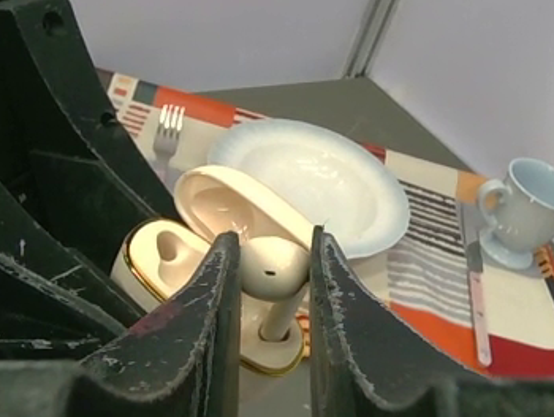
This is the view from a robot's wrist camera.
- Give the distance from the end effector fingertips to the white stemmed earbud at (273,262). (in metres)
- ~0.010 m
